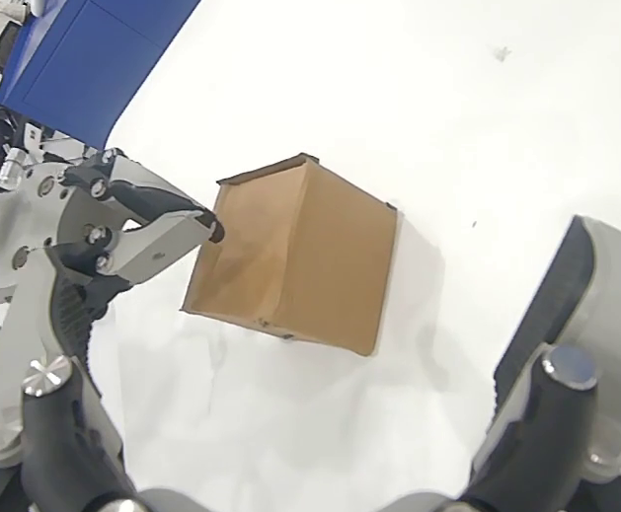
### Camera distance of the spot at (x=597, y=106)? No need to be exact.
22 centimeters from the camera.

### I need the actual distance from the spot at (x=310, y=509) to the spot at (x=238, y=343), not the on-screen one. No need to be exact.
About 12 centimeters apart.

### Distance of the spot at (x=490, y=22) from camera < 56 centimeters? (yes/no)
yes

